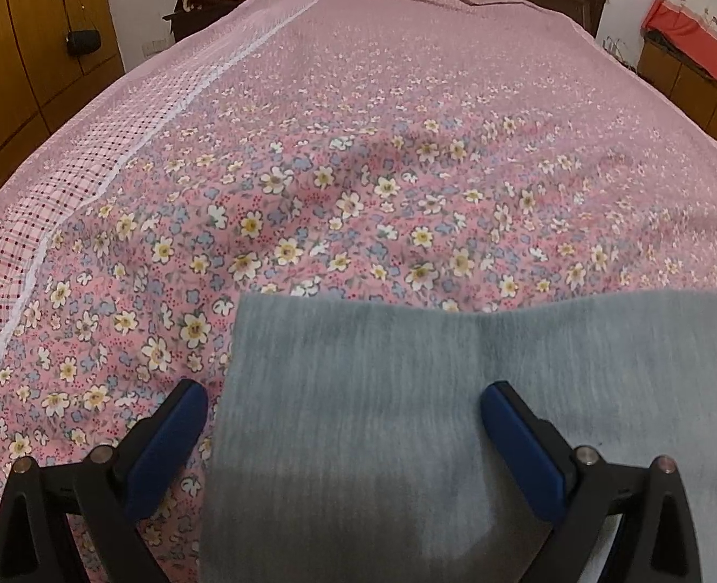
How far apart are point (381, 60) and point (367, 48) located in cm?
5.2

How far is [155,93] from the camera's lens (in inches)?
7.80

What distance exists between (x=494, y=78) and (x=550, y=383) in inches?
10.32

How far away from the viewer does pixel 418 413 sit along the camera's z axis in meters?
0.09

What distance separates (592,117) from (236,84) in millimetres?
284

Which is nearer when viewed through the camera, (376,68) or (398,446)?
(398,446)

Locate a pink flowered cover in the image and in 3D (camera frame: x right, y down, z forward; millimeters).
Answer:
(358, 163), at (0, -50, 121)

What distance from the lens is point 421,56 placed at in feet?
0.85

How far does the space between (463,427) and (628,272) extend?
0.303 feet

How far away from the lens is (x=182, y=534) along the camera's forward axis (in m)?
0.06

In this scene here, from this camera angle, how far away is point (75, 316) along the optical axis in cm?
7.7

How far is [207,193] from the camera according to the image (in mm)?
107

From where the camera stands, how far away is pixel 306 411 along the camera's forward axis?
83mm

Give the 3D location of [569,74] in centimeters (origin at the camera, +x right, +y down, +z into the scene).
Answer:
(29.6, -29.5, 31.1)

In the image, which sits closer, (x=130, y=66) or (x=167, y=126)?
(x=167, y=126)

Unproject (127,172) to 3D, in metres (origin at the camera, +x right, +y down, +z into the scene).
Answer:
(-0.104, -0.054, 0.116)

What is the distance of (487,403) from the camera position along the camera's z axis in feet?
0.29

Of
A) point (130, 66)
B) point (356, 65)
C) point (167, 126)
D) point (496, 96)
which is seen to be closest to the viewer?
point (167, 126)
